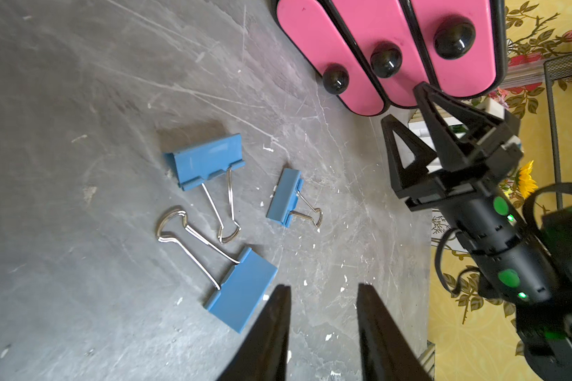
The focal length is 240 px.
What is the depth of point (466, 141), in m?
0.190
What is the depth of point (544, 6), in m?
0.501
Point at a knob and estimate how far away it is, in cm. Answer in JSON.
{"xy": [456, 34], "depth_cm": 18.7}
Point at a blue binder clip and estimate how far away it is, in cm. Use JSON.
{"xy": [208, 160], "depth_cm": 16.8}
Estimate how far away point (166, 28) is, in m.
0.164
